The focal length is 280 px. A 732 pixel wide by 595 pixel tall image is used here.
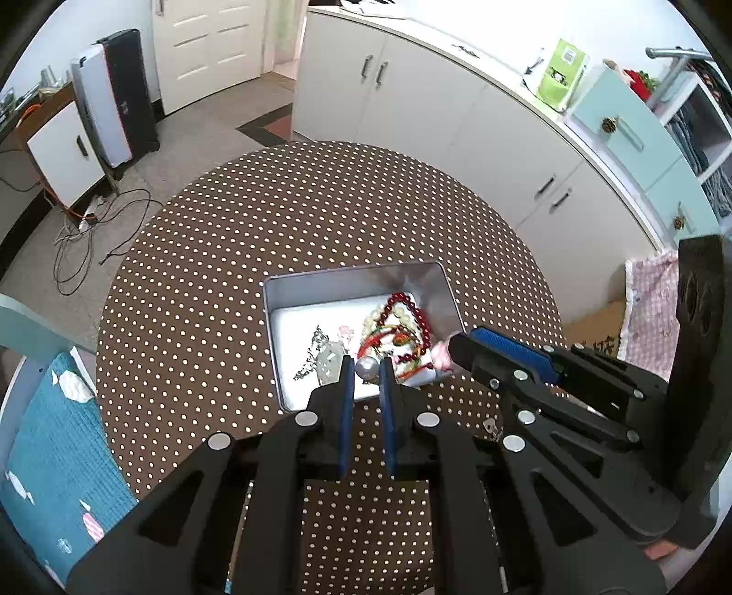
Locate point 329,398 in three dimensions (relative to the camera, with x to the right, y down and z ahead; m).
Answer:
(-0.012, 0.035, 0.091)

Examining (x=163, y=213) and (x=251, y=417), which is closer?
(x=251, y=417)

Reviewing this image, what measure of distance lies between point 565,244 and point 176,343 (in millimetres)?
1108

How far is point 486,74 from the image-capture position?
1.923 ft

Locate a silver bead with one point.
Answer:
(367,368)

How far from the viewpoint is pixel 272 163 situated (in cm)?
31.0

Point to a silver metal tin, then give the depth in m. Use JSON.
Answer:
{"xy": [293, 297], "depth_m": 0.229}

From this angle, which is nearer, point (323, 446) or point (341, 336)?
point (323, 446)

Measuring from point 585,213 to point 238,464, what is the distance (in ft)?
3.406

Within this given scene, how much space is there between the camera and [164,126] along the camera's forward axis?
3.869 feet

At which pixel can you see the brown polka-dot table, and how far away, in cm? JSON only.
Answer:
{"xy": [298, 219], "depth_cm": 28.7}

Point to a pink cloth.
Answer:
[650, 306]

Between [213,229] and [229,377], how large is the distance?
0.152 meters

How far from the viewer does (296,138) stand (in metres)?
1.268

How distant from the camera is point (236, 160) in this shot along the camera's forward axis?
0.985ft

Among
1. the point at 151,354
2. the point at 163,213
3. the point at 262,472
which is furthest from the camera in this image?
the point at 163,213

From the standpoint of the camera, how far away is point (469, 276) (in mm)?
313

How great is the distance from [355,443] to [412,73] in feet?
3.355

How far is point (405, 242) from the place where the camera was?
309 millimetres

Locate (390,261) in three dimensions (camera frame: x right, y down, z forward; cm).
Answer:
(2.6, -3.7, 29.4)

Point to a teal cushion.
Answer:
[51,453]

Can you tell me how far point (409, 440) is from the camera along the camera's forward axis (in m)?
0.072

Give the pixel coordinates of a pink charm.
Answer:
(442, 354)
